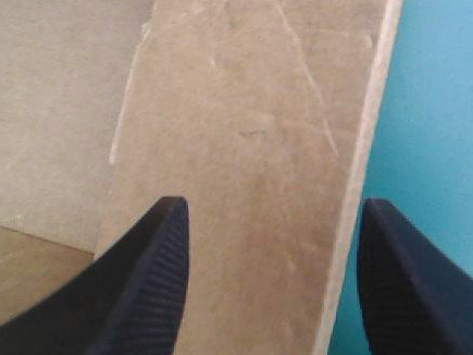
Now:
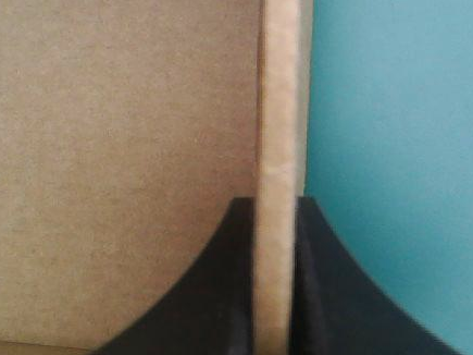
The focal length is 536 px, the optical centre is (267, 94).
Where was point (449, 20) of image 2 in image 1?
[464, 22]
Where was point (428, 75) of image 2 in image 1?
[445, 66]
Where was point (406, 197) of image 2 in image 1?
[421, 161]
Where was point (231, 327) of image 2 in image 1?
on the gripper
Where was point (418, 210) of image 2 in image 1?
[430, 171]
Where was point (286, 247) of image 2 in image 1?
moved
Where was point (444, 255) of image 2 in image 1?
[449, 206]
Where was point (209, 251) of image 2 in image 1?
on the gripper
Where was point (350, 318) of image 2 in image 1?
on the gripper
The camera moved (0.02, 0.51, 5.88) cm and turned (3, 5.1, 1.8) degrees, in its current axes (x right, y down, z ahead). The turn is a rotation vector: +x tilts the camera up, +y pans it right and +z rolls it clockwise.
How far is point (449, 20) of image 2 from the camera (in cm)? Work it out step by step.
Match in image 1: (464, 22)
Lens distortion: small
Corrected for the turn = (464, 22) rotated by (-3, -5.1, -1.8) degrees = (409, 47)
Parallax in x = 409 - 449 = -40 px
Pixels from centre = 409 - 267 = 142 px
Depth = (focal length * move right - pixels from centre * move ahead) / parallax = (536 * 0.02 - 142 * 5.88) / (-40) = (10.72 - 834.96) / (-40) = -824.24 / (-40) = 20.6 cm
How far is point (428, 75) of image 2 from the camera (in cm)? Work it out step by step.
Match in image 1: (445, 66)
Lens distortion: small
Corrected for the turn = (445, 66) rotated by (-3, -5.1, -1.8) degrees = (393, 90)
Parallax in x = 393 - 428 = -35 px
Pixels from centre = 393 - 267 = 126 px
Depth = (focal length * move right - pixels from centre * move ahead) / parallax = (536 * 0.02 - 126 * 5.88) / (-35) = (10.72 - 740.88) / (-35) = -730.16 / (-35) = 20.9 cm
